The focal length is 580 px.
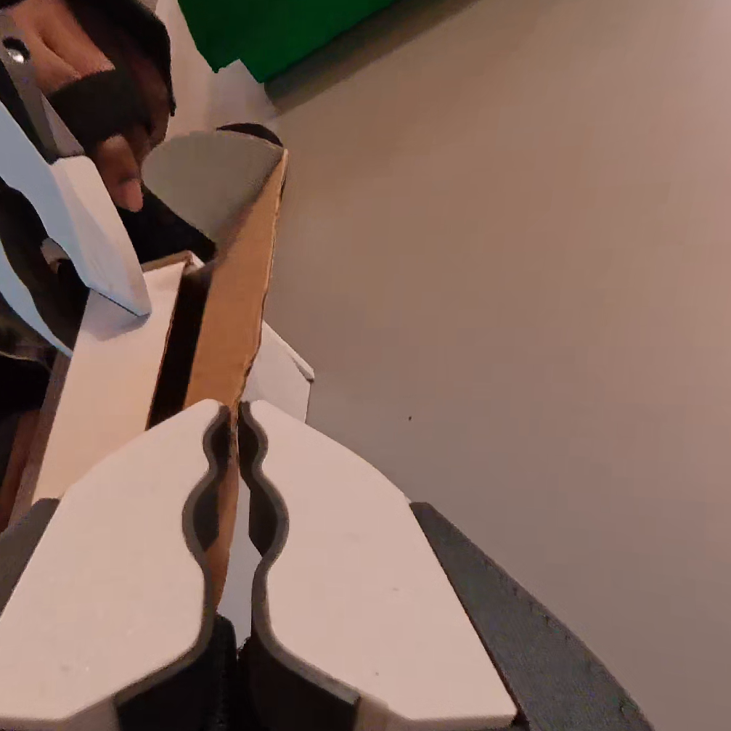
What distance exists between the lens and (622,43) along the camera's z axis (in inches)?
12.56

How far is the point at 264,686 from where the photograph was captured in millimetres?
69

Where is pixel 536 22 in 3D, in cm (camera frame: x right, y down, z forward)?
(7.8, -16.8, 34.8)

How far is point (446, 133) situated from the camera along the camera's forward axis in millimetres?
339

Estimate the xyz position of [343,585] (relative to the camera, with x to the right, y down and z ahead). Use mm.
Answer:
(-3, 30, 78)

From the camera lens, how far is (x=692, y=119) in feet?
0.939

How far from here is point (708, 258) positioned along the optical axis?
255 millimetres

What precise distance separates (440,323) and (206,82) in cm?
31.2

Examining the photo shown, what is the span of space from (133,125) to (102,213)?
0.057 metres

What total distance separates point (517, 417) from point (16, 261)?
8.38 inches

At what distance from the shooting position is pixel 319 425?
284 mm

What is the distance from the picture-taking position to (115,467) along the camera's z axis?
0.309 feet

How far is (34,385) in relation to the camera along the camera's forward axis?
0.439m

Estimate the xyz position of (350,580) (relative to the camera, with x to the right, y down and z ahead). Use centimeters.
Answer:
(-0.2, 3.0, 7.9)

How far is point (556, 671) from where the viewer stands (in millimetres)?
72
